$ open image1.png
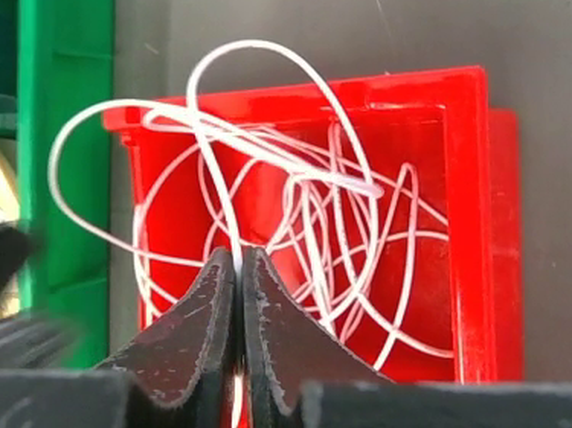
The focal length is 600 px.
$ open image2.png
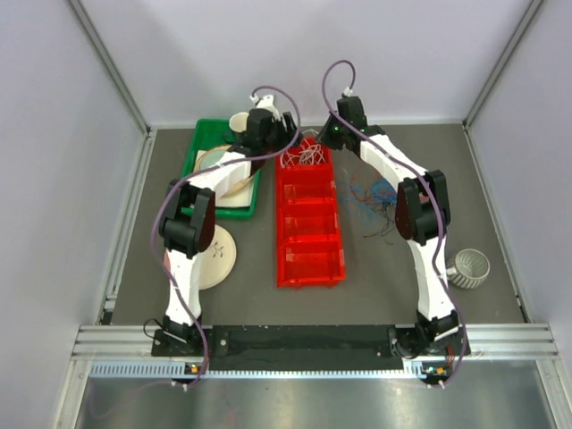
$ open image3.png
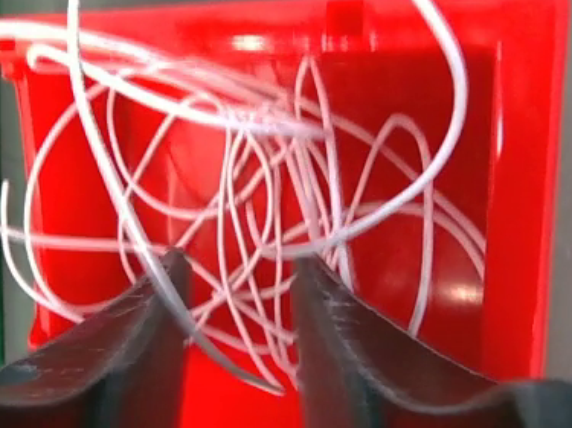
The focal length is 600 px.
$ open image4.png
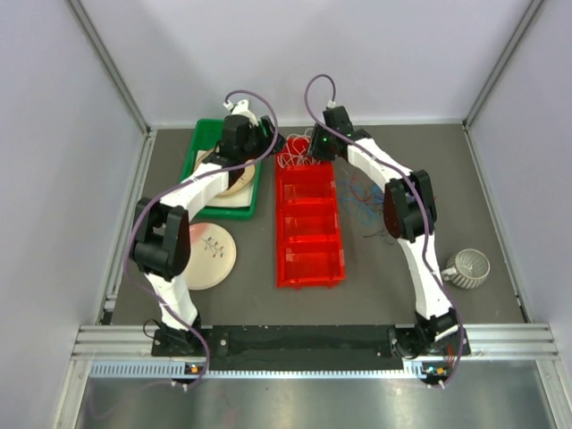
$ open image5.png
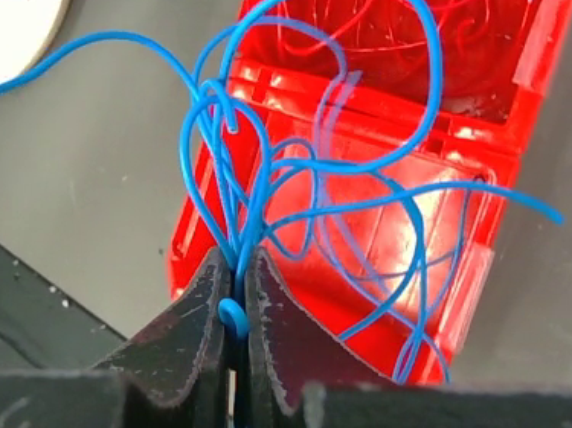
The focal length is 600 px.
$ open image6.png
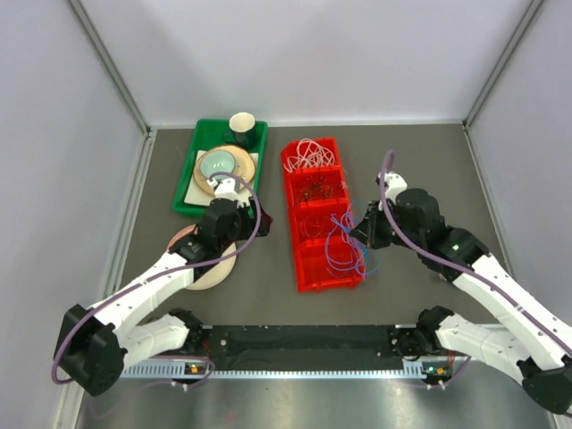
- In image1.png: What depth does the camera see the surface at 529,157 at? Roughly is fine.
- Roughly 22 cm from the viewpoint.
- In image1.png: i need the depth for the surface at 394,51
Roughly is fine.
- I'd say 24 cm.
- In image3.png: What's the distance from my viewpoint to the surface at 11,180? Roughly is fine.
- Around 27 cm.
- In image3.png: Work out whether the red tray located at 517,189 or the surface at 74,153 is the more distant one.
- the surface at 74,153
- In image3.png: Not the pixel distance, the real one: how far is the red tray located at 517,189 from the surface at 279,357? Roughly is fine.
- approx 13 cm
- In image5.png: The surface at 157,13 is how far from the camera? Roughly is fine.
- Depth: 41 cm.
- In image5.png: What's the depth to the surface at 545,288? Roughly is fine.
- 32 cm.
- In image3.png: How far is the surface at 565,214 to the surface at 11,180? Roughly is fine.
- About 23 cm, straight-line.
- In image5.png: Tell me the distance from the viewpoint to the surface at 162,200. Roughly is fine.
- About 41 cm from the camera.
